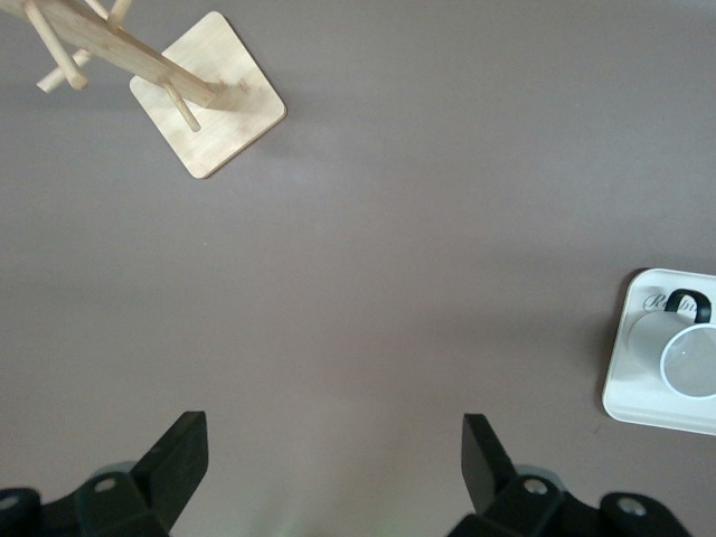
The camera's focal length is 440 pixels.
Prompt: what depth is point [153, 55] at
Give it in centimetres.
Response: 43.2 cm

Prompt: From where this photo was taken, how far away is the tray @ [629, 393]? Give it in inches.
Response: 23.7 in

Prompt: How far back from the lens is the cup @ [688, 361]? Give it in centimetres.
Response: 57.2 cm

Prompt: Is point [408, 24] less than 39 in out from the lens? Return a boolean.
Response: true

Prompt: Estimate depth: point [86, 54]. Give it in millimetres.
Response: 370 mm

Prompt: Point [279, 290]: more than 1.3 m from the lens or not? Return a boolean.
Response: false

